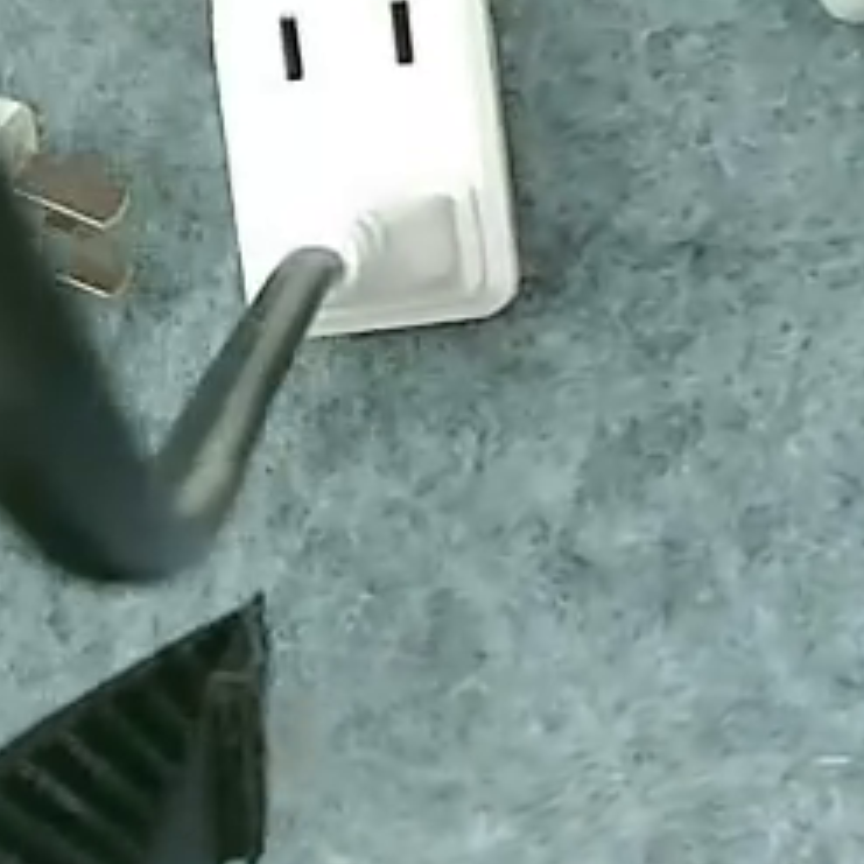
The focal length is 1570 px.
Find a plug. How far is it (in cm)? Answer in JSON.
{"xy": [358, 75], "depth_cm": 16.6}
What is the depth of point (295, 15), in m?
0.167
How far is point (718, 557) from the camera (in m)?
0.186
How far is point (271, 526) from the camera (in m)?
0.198
